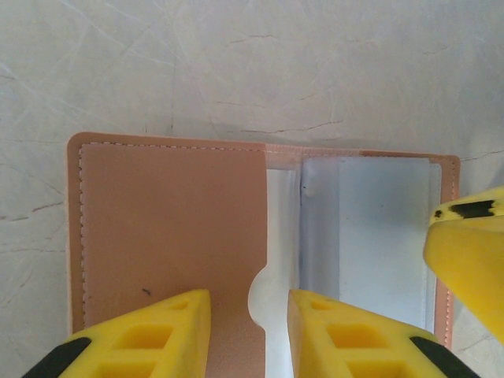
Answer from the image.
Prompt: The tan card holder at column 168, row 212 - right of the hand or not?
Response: no

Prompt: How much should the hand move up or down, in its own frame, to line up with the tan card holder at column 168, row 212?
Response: Up 1.0 in.

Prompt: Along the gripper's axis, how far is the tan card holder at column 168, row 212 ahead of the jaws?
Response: Approx. 0.5 in.

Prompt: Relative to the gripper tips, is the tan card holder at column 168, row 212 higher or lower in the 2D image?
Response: Higher.

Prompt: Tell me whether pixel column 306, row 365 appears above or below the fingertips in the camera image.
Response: Below.

